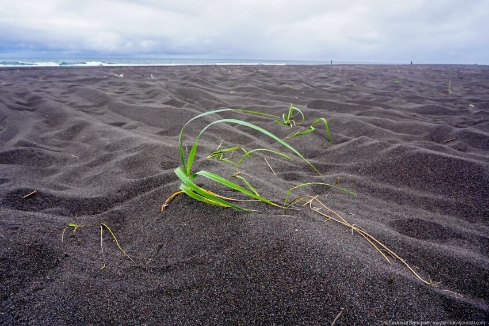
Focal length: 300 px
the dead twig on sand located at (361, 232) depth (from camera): 68.2 centimeters
